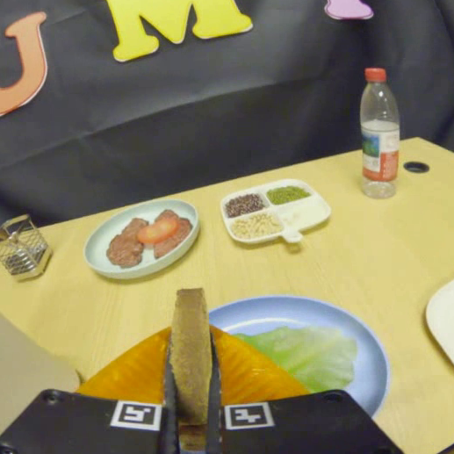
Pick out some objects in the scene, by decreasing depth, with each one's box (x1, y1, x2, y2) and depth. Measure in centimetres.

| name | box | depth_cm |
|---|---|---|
| white divided plate | [84, 199, 199, 279] | 46.2 |
| red tomato slice | [137, 218, 179, 245] | 45.5 |
| brown meat patty | [106, 218, 148, 268] | 43.6 |
| white divided plate | [220, 178, 331, 244] | 41.0 |
| clear plastic bottle | [360, 68, 400, 198] | 33.3 |
| green lettuce leaf | [234, 327, 357, 393] | 18.0 |

